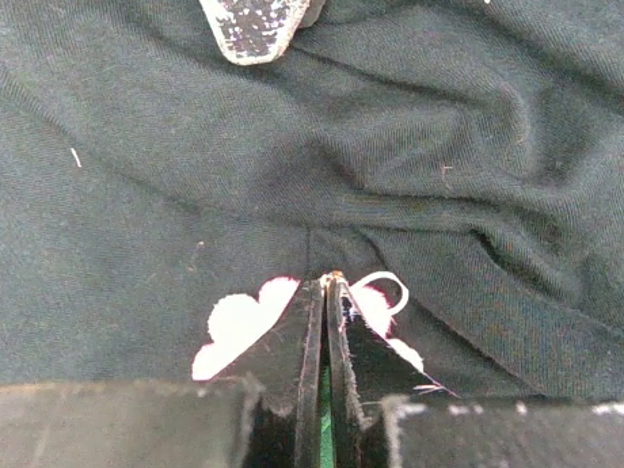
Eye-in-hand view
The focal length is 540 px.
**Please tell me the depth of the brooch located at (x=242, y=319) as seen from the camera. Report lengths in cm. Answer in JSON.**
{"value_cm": 14.8}

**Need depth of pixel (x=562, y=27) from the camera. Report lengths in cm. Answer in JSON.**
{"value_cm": 12.1}

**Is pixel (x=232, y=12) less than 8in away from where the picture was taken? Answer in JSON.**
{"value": true}

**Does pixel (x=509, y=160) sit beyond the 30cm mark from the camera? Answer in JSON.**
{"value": false}

